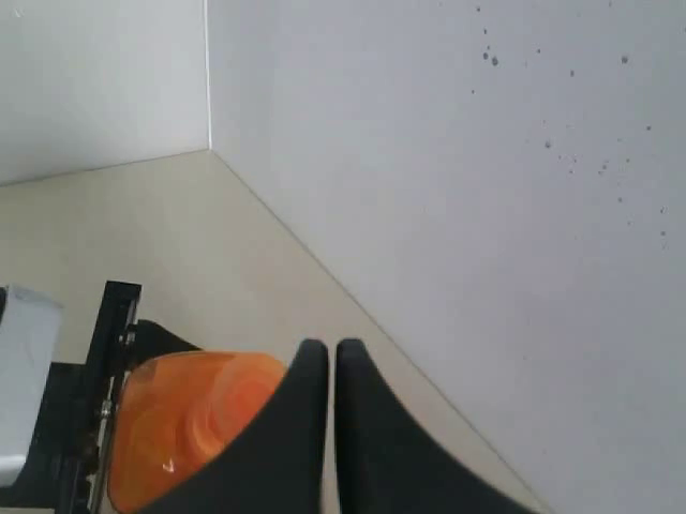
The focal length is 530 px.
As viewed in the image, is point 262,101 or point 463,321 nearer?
point 463,321

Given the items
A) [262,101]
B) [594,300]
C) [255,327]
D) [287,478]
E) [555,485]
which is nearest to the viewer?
[287,478]

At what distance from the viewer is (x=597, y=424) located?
39.6 cm

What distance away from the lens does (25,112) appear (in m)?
0.727

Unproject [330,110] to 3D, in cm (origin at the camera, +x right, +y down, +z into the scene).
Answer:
(-1.2, -14.0, 59.5)

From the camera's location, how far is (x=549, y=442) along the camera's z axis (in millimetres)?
441

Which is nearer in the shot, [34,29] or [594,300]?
[594,300]

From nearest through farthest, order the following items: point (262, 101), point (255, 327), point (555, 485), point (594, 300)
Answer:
point (594, 300) < point (555, 485) < point (255, 327) < point (262, 101)

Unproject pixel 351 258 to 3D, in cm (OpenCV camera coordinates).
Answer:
(1.1, 2.8, 63.6)

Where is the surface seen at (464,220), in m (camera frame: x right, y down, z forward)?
(0.107, -0.013, 0.460)

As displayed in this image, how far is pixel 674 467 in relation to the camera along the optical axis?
0.350 m

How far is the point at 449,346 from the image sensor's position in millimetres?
520

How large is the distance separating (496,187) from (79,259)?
0.523m

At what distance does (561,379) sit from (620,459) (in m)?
0.066

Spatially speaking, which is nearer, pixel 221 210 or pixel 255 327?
pixel 255 327

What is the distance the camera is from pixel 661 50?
302 mm

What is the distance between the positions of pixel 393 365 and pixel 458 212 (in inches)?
8.07

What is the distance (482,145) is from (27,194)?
67.8cm

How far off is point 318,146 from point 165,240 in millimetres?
260

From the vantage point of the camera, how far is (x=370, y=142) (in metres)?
0.547

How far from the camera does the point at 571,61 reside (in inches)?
13.70

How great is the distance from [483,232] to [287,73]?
0.343m

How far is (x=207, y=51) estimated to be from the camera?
2.743 ft
